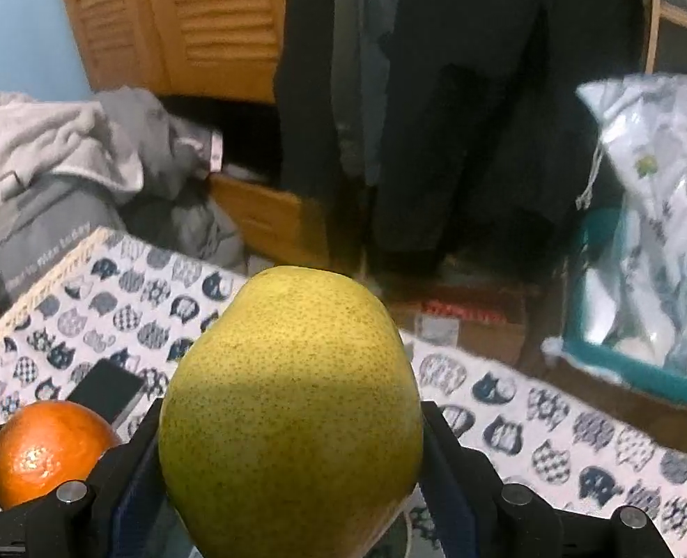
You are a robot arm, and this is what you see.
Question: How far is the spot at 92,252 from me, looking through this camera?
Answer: Depth: 20.3 in.

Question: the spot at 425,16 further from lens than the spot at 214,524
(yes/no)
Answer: Yes

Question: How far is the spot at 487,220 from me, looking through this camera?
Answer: 24.0 in from the camera.

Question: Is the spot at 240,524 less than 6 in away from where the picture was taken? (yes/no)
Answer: Yes

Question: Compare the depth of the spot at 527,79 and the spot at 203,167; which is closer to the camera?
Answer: It looks like the spot at 527,79 is nearer.

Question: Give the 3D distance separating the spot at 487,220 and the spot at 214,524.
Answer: About 23.6 in.

